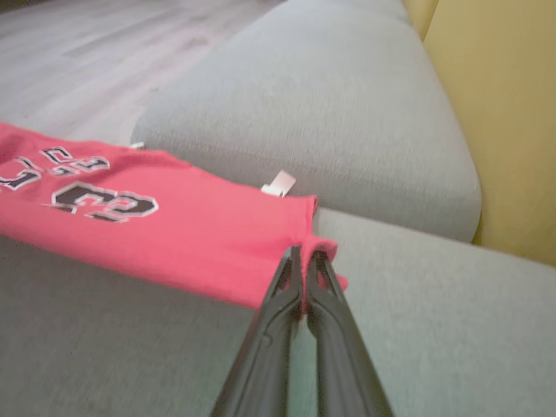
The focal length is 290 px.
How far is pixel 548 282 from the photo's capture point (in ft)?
0.830

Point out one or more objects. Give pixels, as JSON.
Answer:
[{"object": "garment", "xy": [133, 226]}]

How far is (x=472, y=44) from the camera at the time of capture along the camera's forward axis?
0.654m

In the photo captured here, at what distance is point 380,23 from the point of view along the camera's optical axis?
0.985 metres

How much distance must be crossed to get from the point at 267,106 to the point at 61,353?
15.55 inches

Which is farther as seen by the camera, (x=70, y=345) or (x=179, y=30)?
(x=179, y=30)

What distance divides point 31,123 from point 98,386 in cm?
119.4

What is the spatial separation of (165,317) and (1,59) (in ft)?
5.980

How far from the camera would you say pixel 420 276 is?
0.759 ft

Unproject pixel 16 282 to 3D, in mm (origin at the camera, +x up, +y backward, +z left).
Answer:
(-48, -189, 169)

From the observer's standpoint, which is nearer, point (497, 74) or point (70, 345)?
point (70, 345)

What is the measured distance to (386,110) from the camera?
486 millimetres

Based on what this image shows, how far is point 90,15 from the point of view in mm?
1941

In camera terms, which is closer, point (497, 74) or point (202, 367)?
point (202, 367)

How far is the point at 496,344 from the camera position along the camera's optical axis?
0.615 feet

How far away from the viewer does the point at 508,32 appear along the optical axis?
0.506 m

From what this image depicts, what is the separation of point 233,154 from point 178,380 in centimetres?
31.1

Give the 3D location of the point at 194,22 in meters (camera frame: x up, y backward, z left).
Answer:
(1.238, -2.029, 0.551)
